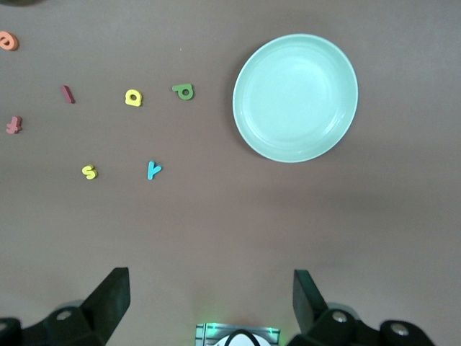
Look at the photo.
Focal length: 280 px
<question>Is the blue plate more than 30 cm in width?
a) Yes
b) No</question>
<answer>b) No</answer>
